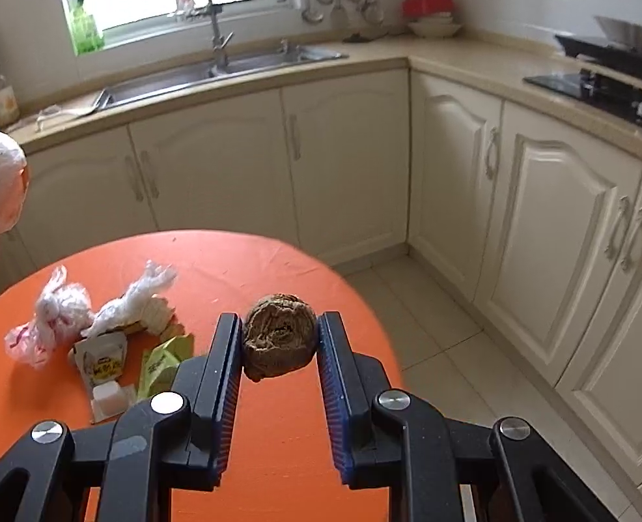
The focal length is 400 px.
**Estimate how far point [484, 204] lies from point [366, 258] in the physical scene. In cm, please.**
about 56.2 centimeters

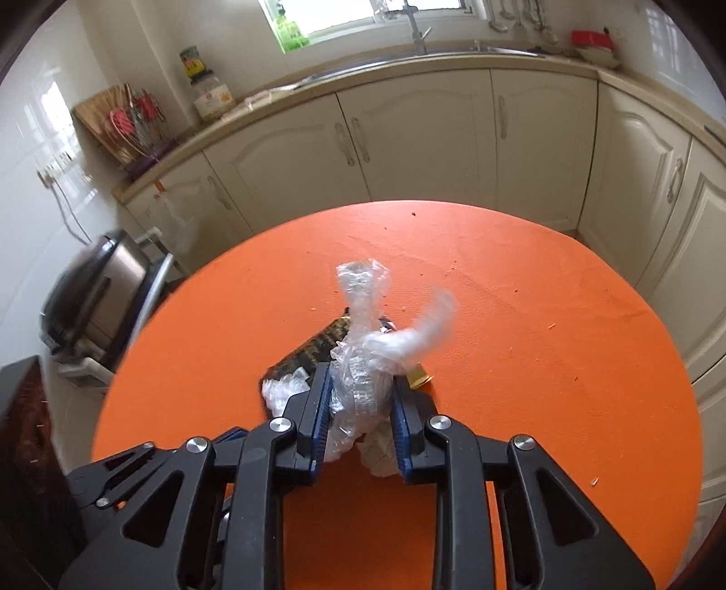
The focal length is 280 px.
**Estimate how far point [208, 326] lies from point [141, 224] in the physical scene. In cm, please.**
about 98.6 centimeters

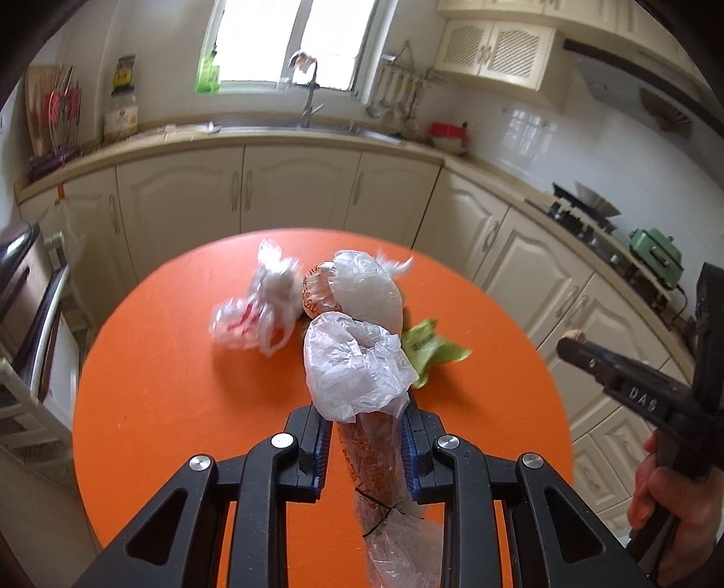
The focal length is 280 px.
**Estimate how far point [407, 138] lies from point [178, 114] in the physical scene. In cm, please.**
about 130.8 centimeters

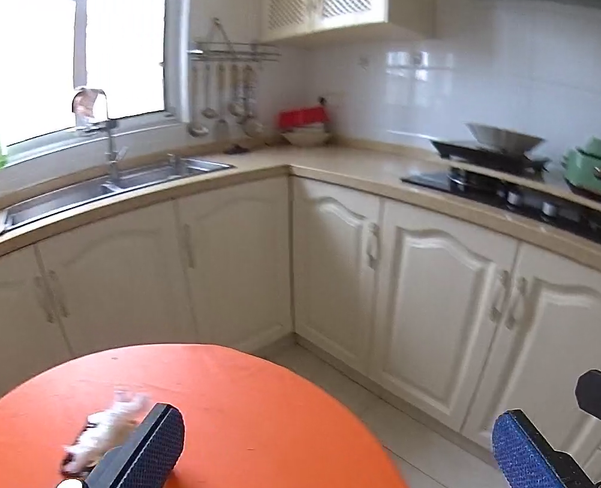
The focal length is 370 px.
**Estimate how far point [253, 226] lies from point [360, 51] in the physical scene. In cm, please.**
about 105.2 centimeters

